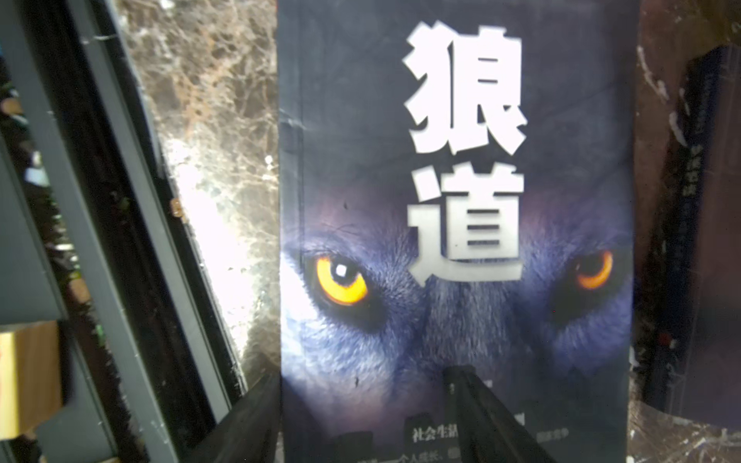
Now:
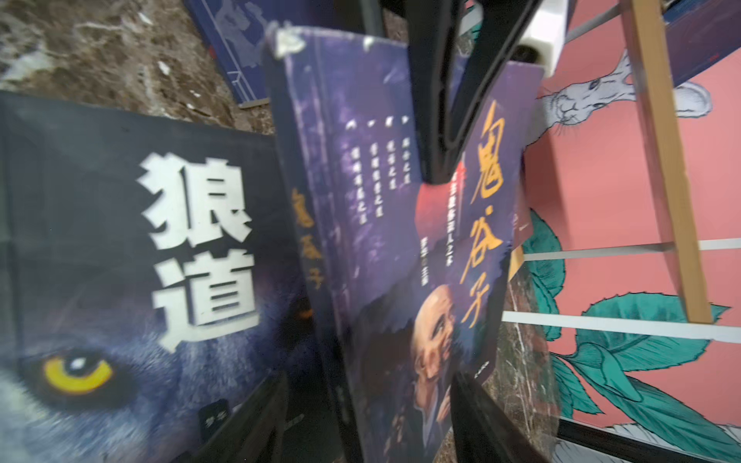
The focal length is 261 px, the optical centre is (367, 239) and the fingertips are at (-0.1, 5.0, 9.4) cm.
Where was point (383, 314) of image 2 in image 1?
out of view
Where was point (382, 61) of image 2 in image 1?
out of view
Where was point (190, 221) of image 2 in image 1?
[453, 118]
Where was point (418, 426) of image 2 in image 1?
out of view
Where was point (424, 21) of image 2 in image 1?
out of view
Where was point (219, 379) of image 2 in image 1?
[468, 338]
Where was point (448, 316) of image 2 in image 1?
out of view
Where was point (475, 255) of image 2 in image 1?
out of view
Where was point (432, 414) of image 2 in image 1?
out of view
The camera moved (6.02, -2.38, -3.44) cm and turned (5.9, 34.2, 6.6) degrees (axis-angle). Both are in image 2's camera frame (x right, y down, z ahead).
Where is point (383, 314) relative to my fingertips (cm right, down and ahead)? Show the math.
Same point in image 1: out of view, so can't triangulate
Estimated depth: about 10.3 cm
Right of the camera: about 0.7 cm
Down from the camera: about 2.8 cm
From the fingertips = (right, down, depth) - fingertips = (0.7, 2.8, 10.3) - (-0.1, 5.0, 9.4) = (0.8, -2.2, 0.9) cm
Is that point where the fingertips would close? no
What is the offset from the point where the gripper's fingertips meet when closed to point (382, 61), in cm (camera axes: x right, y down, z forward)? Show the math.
Same point in image 1: out of view, so can't triangulate
Estimated depth: about 7.8 cm
Right of the camera: about 0.5 cm
Down from the camera: about -5.0 cm
From the fingertips = (right, down, depth) - fingertips = (0.5, -5.0, 7.8) - (-0.1, 5.0, 9.4) = (0.6, -10.0, -1.6) cm
Is that point where the fingertips would close? no
